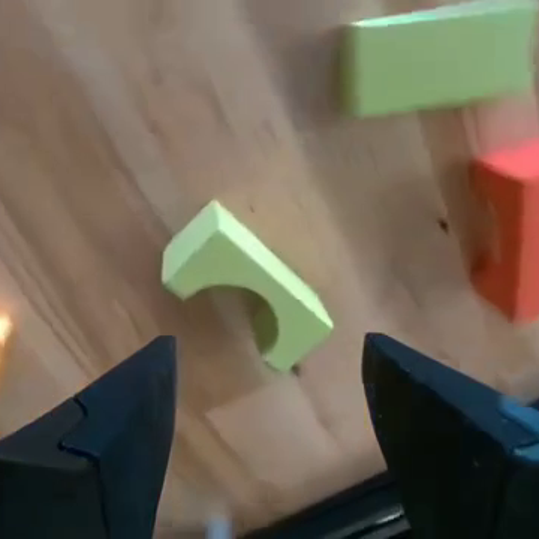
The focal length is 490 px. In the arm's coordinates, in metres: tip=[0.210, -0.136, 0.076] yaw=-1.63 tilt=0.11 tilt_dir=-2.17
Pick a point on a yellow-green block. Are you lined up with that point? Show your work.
Yellow-green block: at (214, 255)
Where the gripper would land: (243, 252)
Offset right in the picture ≈ -0.009 m
Offset up in the picture ≈ -0.001 m
Picture right, in the arm's axes = (cos(yaw), sin(yaw)) = (cos(-1.63), sin(-1.63)) = (-0.059, -0.998)
Picture up, in the arm's axes = (-sin(yaw), cos(yaw)) = (0.998, -0.059)
Move = offset right · picture right + offset up · picture up = -0.009 · (-0.059, -0.998) + (-0.001) · (0.998, -0.059) = (0.000, 0.009) m
Target = tip + move = (0.210, -0.136) + (0.000, 0.009) = (0.210, -0.127) m
Length of the move = √(0.000² + 0.009²) = 0.009 m
Lined up (within 0.02 m)? 0.009 < 0.02, so yes
